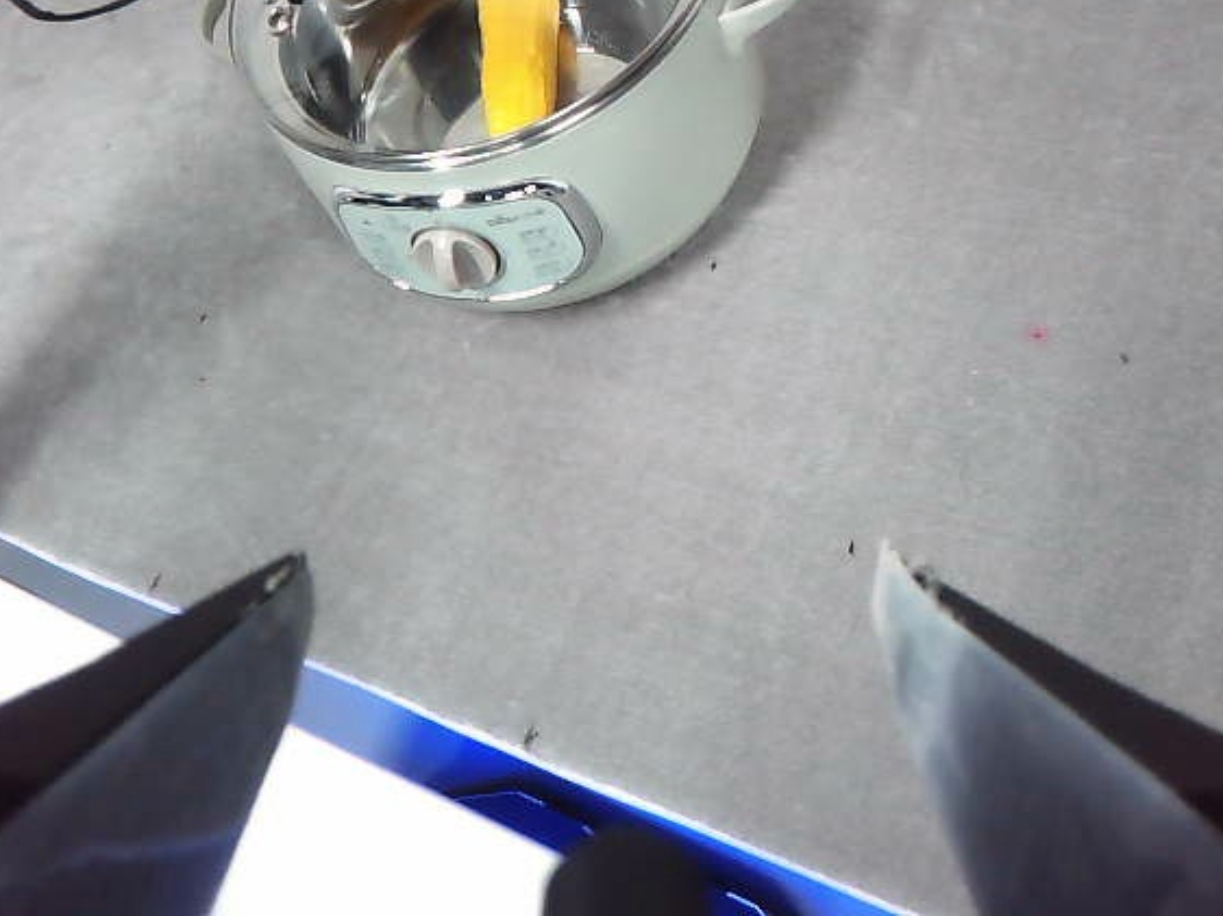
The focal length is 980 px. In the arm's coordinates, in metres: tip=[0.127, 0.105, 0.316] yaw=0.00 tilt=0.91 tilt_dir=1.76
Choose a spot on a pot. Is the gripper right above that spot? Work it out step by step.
Pot: at (638, 153)
Where the gripper would land: (782, 848)
Offset right in the picture ≈ -0.034 m
Offset up in the picture ≈ 0.264 m
Picture right, in the arm's axes = (cos(yaw), sin(yaw)) = (cos(0.00), sin(0.00)) = (1.000, 0.000)
Picture up, in the arm's axes = (-sin(yaw), cos(yaw)) = (0.000, 1.000)
Move = offset right × picture right + offset up × picture up = -0.034 × (1.000, 0.000) + 0.264 × (0.000, 1.000) = (-0.034, 0.264) m
New position = tip + move = (0.127, 0.105) + (-0.034, 0.264) = (0.093, 0.369) m
Distance to move = √((-0.034)² + 0.264²) = 0.266 m
Lined up (within 0.02 m)? 0.266 ≥ 0.02, so no
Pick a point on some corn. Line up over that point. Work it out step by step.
Corn: at (519, 33)
Where the gripper would land: (782, 848)
Offset right in the picture ≈ -0.097 m
Offset up in the picture ≈ 0.364 m
Picture right, in the arm's axes = (cos(yaw), sin(yaw)) = (cos(0.00), sin(0.00)) = (1.000, 0.000)
Picture up, in the arm's axes = (-sin(yaw), cos(yaw)) = (0.000, 1.000)
Move = offset right × picture right + offset up × picture up = -0.097 × (1.000, 0.000) + 0.364 × (0.000, 1.000) = (-0.097, 0.364) m
New position = tip + move = (0.127, 0.105) + (-0.097, 0.364) = (0.030, 0.469) m
Distance to move = √((-0.097)² + 0.364²) = 0.377 m
Lined up before moving (within 0.02 m)? 0.377 ≥ 0.02, so no
